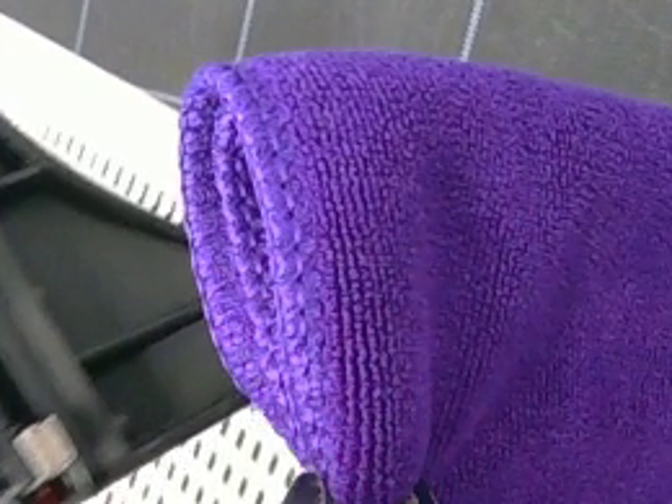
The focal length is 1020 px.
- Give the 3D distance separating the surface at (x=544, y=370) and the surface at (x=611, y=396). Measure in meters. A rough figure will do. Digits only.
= 0.01
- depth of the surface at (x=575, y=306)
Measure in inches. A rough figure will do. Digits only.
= 5
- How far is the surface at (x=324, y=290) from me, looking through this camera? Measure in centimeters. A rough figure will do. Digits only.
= 12
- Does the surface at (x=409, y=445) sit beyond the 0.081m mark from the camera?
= yes
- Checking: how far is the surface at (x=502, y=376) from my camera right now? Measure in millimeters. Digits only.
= 130
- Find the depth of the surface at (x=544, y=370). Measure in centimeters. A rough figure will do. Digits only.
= 13
